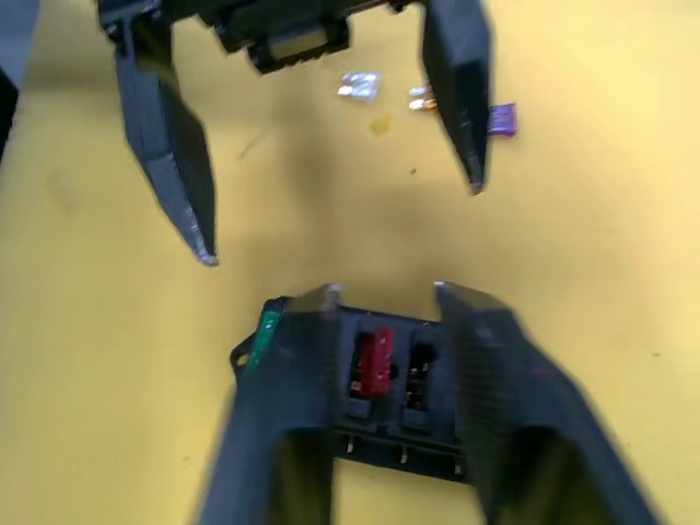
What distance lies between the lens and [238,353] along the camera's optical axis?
0.503 ft

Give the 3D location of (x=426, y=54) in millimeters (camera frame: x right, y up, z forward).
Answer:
(23, 64, 133)

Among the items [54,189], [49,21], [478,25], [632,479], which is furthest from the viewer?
[49,21]

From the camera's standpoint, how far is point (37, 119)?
209 mm

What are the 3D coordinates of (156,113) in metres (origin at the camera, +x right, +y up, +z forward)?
(-0.052, 0.040, 0.115)

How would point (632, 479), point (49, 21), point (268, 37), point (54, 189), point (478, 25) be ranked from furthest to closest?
point (49, 21), point (54, 189), point (268, 37), point (478, 25), point (632, 479)

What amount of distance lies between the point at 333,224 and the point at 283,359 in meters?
0.117

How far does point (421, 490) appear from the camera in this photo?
0.134 meters

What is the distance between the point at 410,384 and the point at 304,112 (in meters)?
0.143

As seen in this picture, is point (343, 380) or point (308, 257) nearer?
point (343, 380)

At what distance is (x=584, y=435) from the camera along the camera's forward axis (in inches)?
2.45

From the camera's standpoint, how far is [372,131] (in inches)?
8.10

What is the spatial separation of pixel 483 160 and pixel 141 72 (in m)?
0.096

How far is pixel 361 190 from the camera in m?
0.190

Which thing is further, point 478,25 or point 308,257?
point 308,257

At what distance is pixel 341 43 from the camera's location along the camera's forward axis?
0.540 ft

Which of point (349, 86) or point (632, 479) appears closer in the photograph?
point (632, 479)

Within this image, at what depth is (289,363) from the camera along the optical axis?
0.069 metres

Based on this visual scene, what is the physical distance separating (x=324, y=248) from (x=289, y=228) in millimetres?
18

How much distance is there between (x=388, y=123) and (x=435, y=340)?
0.388 feet

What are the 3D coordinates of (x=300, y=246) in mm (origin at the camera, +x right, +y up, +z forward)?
(-21, 6, 177)

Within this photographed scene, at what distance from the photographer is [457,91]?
11.3cm

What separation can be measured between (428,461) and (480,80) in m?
0.109
